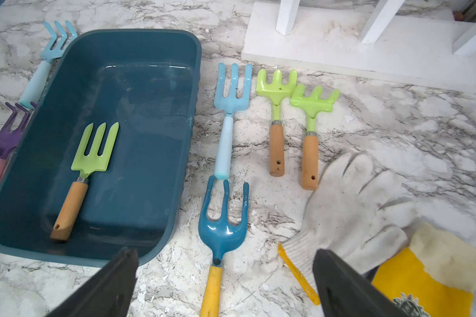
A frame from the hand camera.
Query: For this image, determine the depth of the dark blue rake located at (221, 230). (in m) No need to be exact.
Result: 0.28 meters
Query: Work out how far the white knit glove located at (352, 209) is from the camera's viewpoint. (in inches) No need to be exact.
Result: 11 inches
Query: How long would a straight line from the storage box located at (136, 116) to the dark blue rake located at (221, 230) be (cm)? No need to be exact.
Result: 24 centimeters
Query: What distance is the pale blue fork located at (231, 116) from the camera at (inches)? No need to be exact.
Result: 13 inches
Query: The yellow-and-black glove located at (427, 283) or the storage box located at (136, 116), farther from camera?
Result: the storage box
